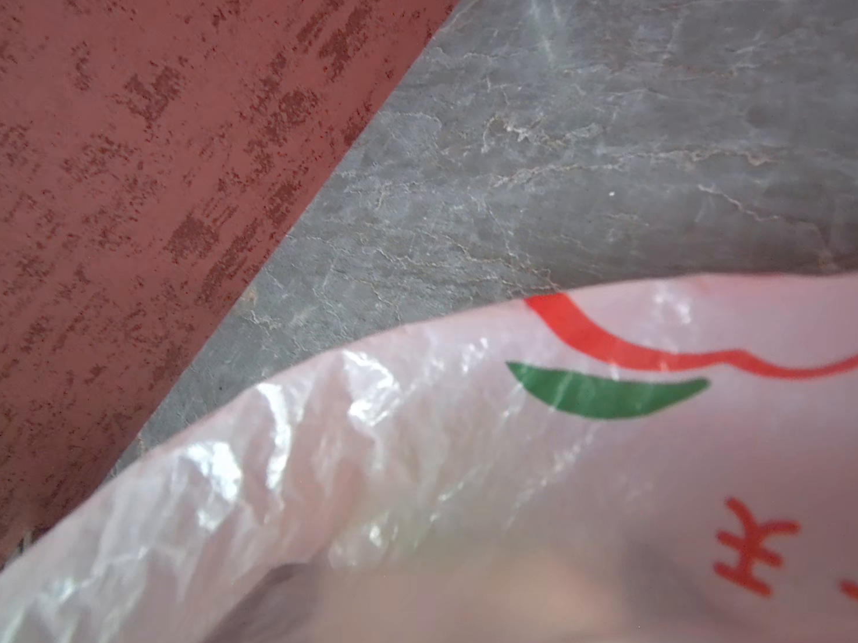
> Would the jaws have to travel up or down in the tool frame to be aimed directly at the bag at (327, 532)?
Down.
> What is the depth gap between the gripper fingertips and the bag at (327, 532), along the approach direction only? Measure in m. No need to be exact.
Roughly 0.04 m.
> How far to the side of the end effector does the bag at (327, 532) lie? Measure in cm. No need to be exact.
Left by 5 cm.
